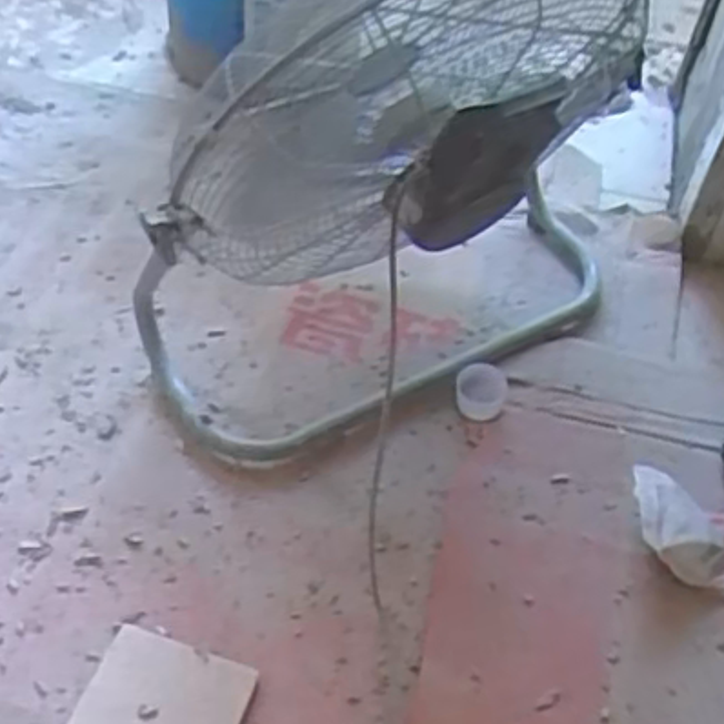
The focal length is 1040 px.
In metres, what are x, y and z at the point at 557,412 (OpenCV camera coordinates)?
(0.210, 0.054, 1.117)

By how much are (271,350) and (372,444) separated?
167 mm

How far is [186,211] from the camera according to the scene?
2.851ft

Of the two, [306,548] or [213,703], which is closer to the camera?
[213,703]

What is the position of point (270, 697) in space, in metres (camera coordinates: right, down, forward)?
(-0.078, 0.285, 0.888)

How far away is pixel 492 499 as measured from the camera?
103.3 centimetres

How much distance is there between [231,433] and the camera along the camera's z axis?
106.0 cm

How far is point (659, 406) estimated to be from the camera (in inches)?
44.93

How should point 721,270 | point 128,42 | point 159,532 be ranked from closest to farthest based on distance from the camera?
point 159,532
point 721,270
point 128,42

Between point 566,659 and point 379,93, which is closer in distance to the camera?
point 566,659

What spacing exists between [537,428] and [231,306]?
1.197ft

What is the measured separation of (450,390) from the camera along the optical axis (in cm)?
111.2

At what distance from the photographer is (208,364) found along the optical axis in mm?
1123

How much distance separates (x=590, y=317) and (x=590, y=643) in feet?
1.32

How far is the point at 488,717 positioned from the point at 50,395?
533mm

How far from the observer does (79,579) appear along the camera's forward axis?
94.9cm

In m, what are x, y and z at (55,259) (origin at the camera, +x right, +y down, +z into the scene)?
(-0.355, -0.119, 1.203)

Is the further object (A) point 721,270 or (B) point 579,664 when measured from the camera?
(A) point 721,270

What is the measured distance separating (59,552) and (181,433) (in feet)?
0.55

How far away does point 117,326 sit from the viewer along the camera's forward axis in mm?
1125

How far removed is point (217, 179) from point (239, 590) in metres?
0.37

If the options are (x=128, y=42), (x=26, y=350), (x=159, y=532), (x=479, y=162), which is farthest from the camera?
(x=128, y=42)

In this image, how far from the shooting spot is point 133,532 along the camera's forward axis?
98.0 centimetres
